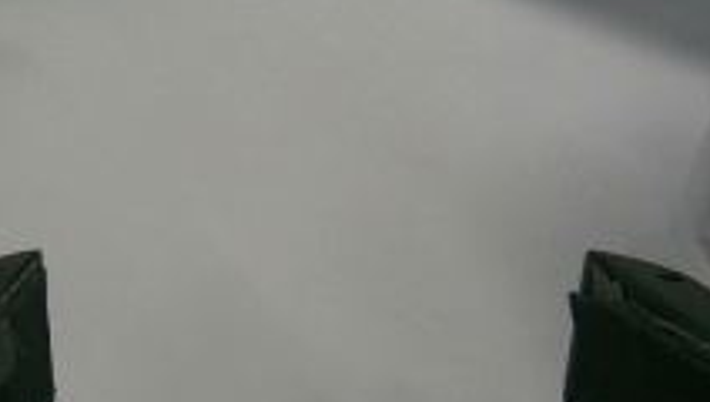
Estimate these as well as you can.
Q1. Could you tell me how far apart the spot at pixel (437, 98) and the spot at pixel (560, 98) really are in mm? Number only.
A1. 35

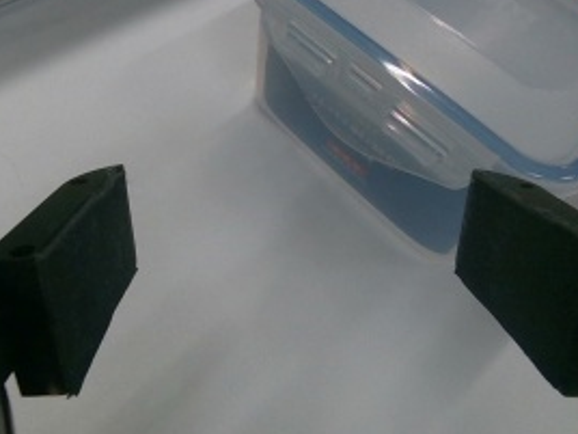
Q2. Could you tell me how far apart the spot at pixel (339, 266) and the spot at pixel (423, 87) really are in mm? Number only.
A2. 72

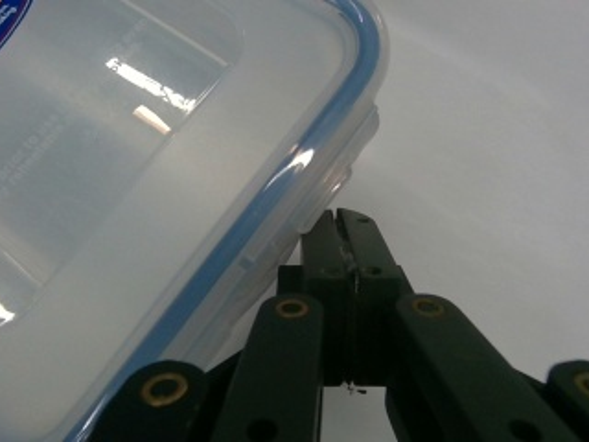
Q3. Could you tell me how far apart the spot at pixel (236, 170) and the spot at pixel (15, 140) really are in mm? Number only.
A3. 104

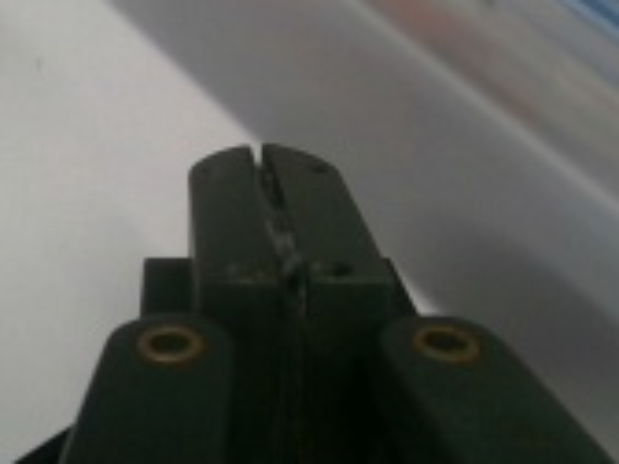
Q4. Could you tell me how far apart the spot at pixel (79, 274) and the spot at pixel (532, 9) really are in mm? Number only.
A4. 111

